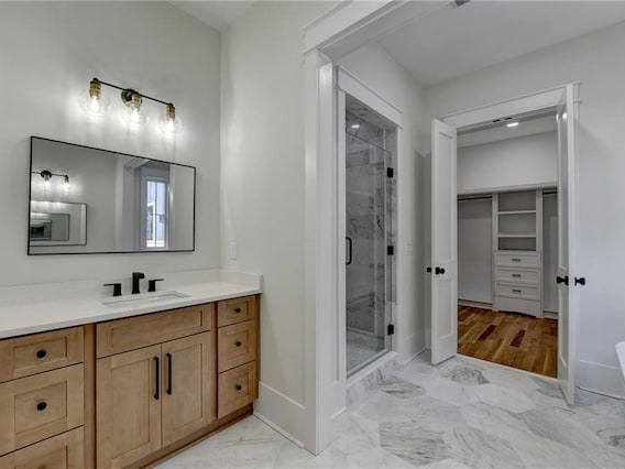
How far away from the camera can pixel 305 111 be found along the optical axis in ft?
5.92

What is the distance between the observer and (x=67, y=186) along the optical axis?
1720 millimetres

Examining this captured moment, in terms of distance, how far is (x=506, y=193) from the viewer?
5220 mm

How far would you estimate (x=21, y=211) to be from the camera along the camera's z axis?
155cm

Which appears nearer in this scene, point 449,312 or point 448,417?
point 448,417

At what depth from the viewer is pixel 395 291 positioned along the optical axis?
2993 millimetres

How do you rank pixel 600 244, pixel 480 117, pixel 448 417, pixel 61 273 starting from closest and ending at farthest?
pixel 61 273, pixel 448 417, pixel 600 244, pixel 480 117

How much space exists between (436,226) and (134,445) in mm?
2858

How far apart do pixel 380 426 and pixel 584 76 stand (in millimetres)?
3290

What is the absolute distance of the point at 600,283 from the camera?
8.64 ft

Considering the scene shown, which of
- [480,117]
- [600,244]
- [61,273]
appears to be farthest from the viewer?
[480,117]

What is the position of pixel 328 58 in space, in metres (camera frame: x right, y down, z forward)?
(0.09, -1.05, 1.80)

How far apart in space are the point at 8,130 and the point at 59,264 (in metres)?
0.75

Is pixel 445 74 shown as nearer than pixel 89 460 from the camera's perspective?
No

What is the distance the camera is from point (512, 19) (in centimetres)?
248

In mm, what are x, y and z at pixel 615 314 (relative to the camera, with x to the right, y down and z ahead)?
(2457, 647, 2576)

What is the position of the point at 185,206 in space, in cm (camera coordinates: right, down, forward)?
(-97, -22, 225)

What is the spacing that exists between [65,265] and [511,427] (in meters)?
2.98

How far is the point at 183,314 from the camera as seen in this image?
1686 mm

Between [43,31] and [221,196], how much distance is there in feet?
4.58

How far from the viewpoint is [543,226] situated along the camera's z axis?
4.87m

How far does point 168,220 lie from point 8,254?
2.88ft
